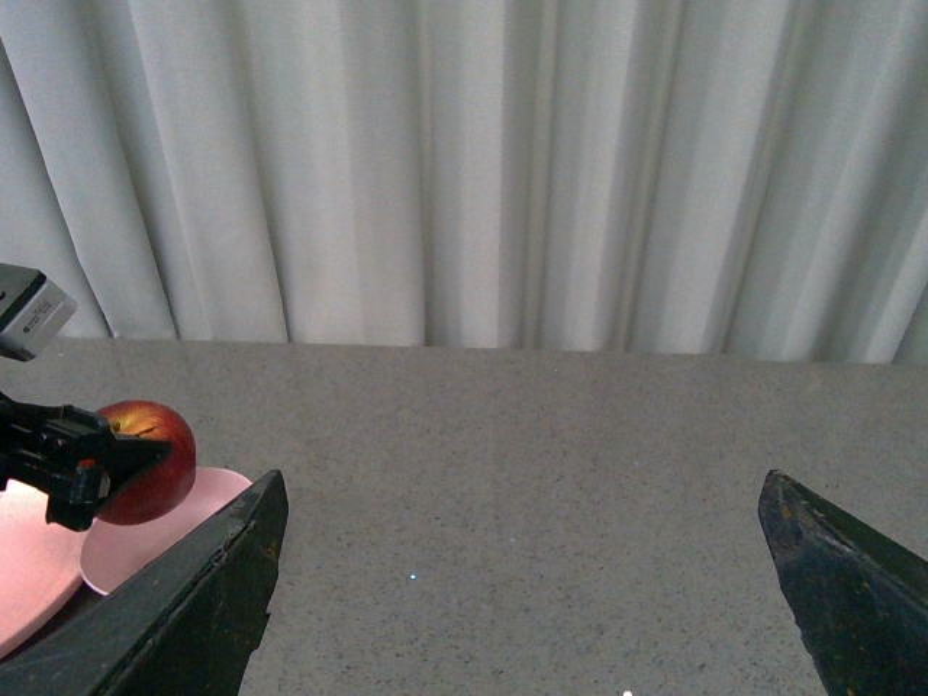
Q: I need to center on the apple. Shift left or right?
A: left
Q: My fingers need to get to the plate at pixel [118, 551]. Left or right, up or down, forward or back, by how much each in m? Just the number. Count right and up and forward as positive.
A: (-0.262, -0.264, +0.213)
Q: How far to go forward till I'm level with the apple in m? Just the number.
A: 0.196
